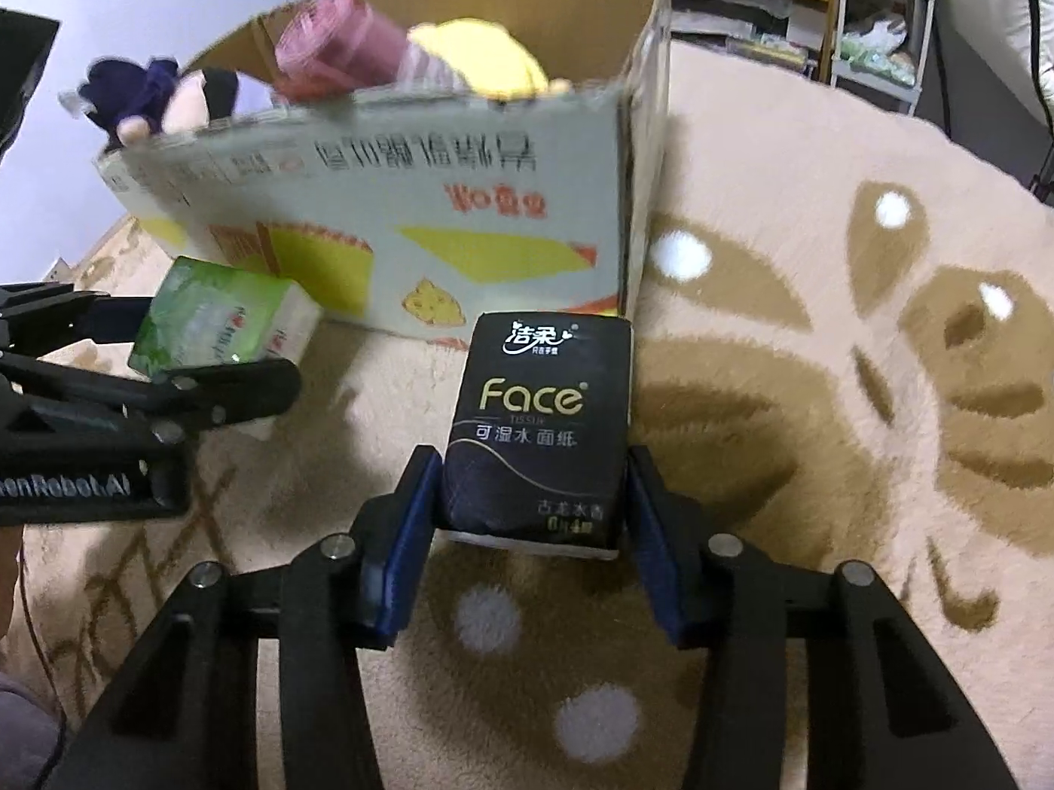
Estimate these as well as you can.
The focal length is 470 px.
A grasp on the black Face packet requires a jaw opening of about 4.4 centimeters.
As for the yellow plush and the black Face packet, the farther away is the yellow plush.
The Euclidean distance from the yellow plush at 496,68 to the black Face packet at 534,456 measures 15.0 centimeters.
